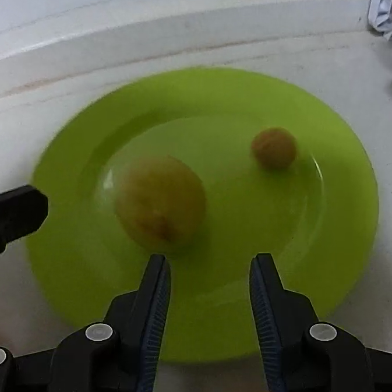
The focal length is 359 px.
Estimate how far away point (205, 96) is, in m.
0.274
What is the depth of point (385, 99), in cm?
28.6
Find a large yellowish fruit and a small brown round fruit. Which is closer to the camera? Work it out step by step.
Large yellowish fruit: at (158, 201), depth ≈ 17.8 cm
Small brown round fruit: at (274, 148), depth ≈ 22.3 cm
Comparison: 17.8 < 22.3
Closer: large yellowish fruit
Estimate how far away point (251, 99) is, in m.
0.268
